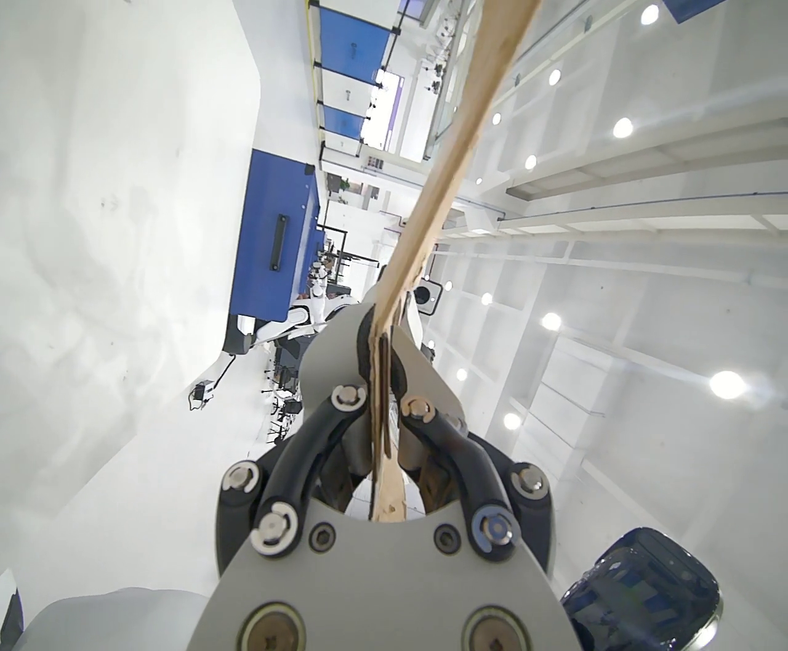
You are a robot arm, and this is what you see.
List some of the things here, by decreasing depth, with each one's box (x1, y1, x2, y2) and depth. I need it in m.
- round ceiling light: [504, 412, 522, 431]; 4.212 m
- round ceiling light: [541, 313, 562, 332]; 3.826 m
- blue cabinet: [320, 7, 391, 84]; 3.679 m
- round ceiling light: [613, 117, 633, 139]; 3.042 m
- blue cabinet: [230, 150, 320, 321]; 0.721 m
- glossy black device: [561, 528, 722, 651]; 0.384 m

